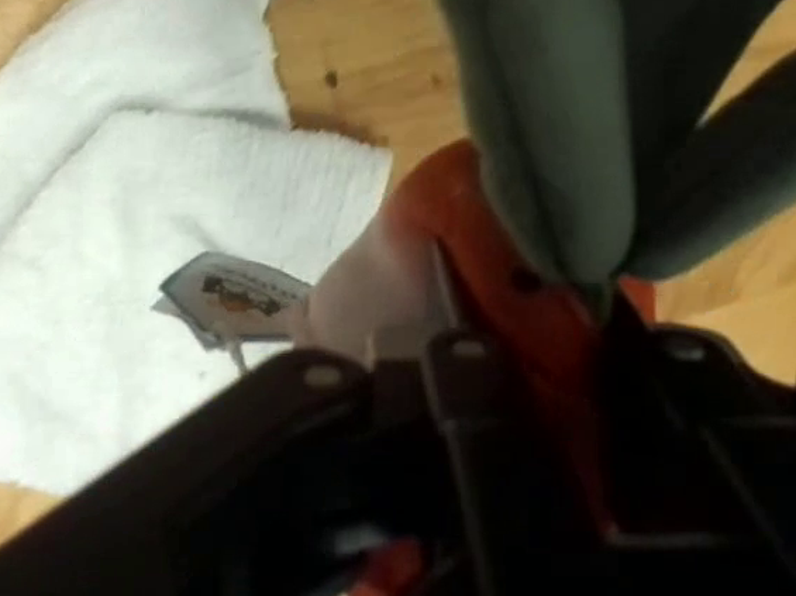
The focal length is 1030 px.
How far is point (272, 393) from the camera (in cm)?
11.6
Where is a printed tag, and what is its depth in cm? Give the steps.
Pixel: (238, 293)
Endpoints: (216, 343), (245, 259)
Span in pixels = √((245 − 216)² + (343 − 259)²) = 89 px
True span ≈ 3.2 cm
Distance from the camera = focal length × true span ÷ span in pixels = 1030 × 3.2 ÷ 89 = 37.0 cm
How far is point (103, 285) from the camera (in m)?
0.374
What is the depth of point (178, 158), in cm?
36.7
